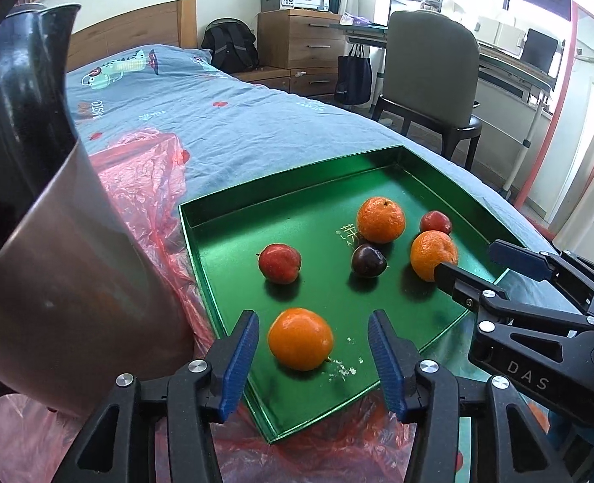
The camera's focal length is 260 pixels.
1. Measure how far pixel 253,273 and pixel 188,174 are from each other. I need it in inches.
7.4
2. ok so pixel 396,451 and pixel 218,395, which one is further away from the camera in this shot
pixel 396,451
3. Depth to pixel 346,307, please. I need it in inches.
7.7
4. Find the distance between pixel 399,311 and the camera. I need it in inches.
7.6
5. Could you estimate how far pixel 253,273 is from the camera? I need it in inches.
8.6
